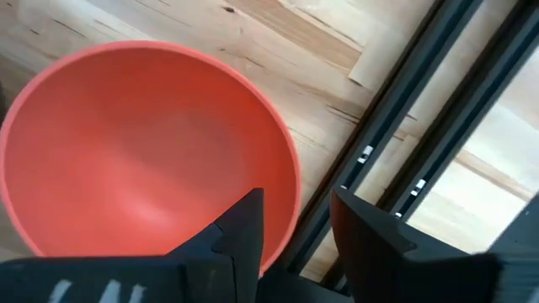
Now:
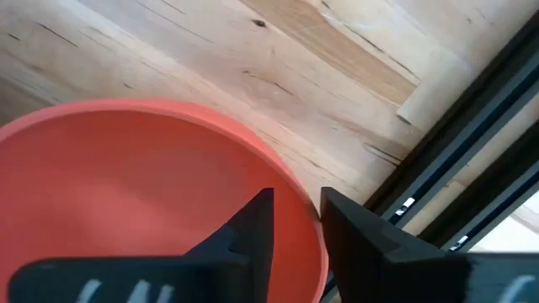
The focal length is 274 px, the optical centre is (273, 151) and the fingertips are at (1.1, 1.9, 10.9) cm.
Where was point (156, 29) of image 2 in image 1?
[147, 18]
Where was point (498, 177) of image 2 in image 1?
[440, 126]
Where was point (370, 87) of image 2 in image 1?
[323, 56]
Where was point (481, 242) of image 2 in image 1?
[434, 187]
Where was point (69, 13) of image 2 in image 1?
[79, 11]
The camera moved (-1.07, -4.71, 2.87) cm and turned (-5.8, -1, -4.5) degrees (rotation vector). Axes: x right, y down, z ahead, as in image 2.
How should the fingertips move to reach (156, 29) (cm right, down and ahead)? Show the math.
In image 1: (147, 18)
Lens distortion: small
With the camera's turn undone = (147, 18) rotated by (5.8, 1, 4.5) degrees = (158, -27)
Disparity in y = -27 - 29 = -56 px
Pixels from centre = -27 - 151 = -178 px
Depth = (focal length * move down - pixels from centre * move ahead) / disparity = (274 * (-4.71) - (-178) * 2.87) / (-56) = (-1290.54 - (-510.86)) / (-56) = -779.68 / (-56) = 13.9 cm
Right of the camera = (x - centre x) * depth / focal length = (156 - 273) * 13.9 / 274 = -5.9 cm
Down from the camera = (y - centre y) * depth / focal length = (29 - 151) * 13.9 / 274 = -6.2 cm
From the fingertips = (right, down, depth) - fingertips = (-5.9, -6.2, 13.9) - (1.1, 1.9, 10.9) = (-7.0, -8.1, 3.0) cm
Between the fingers? no
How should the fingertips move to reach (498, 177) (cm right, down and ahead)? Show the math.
In image 1: (440, 126)
Lens distortion: small
With the camera's turn undone = (440, 126) rotated by (5.8, 1, 4.5) degrees = (451, 111)
Disparity in y = 111 - 177 = -66 px
Pixels from centre = 111 - 151 = -40 px
Depth = (focal length * move down - pixels from centre * move ahead) / disparity = (274 * (-4.71) - (-40) * 2.87) / (-66) = (-1290.54 - (-114.8)) / (-66) = -1175.74 / (-66) = 17.8 cm
Right of the camera: about 14.8 cm
Down from the camera: about 1.7 cm
From the fingertips = (right, down, depth) - fingertips = (14.8, 1.7, 17.8) - (1.1, 1.9, 10.9) = (13.7, -0.2, 6.9) cm
Between the fingers? no
